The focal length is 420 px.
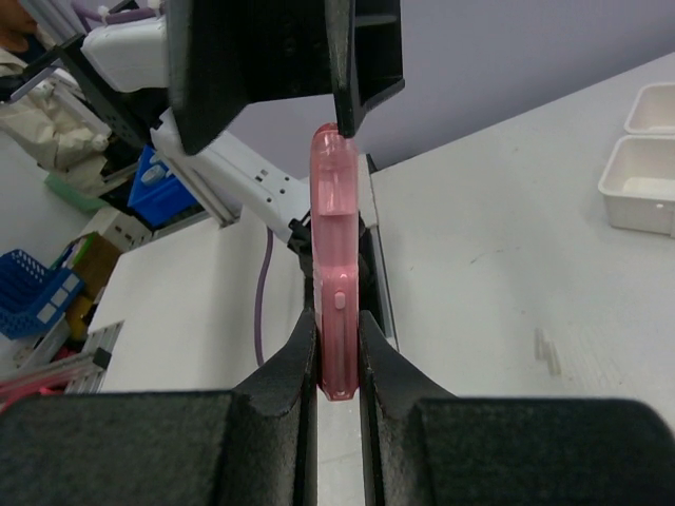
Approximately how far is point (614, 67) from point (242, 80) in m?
0.737

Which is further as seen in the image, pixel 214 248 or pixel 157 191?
pixel 157 191

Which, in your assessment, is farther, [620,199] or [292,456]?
[620,199]

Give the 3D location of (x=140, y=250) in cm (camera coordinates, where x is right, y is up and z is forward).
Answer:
(-44.9, 2.0, 90.3)

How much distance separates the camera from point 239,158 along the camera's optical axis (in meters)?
0.463

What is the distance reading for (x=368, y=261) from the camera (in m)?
0.591

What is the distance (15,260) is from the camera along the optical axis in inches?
81.19

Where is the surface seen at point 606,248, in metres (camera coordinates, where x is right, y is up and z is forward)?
(0.293, 0.013, 0.461)

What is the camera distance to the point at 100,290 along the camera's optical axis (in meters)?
2.321

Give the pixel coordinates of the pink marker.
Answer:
(335, 253)

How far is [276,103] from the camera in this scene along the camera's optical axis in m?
0.683

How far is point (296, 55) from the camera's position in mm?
159

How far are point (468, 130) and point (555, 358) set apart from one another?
462 mm

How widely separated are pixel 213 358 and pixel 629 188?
1.941 ft

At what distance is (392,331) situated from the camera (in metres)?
0.511

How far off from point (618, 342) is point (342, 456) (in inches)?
11.75

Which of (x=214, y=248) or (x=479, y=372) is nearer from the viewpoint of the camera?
(x=479, y=372)

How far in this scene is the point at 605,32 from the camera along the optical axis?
624 millimetres
